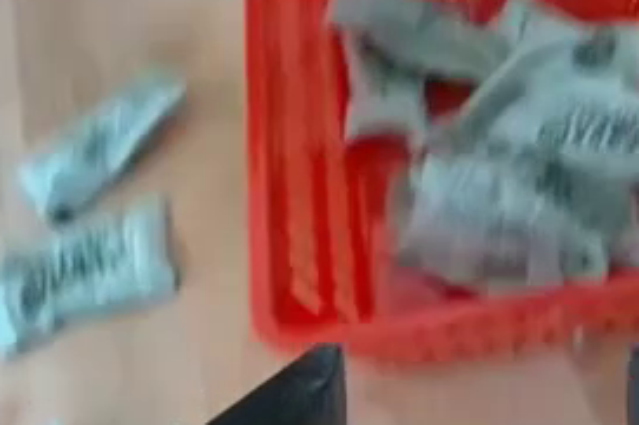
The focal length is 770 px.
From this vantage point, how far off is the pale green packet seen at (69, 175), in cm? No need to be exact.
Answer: Its depth is about 23cm.
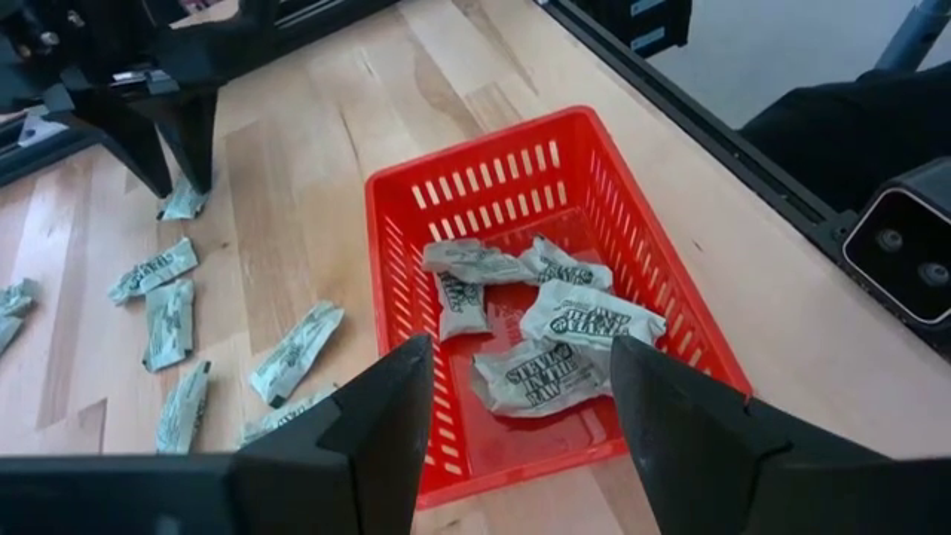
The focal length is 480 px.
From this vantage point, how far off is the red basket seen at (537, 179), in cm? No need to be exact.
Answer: Its depth is about 24cm.
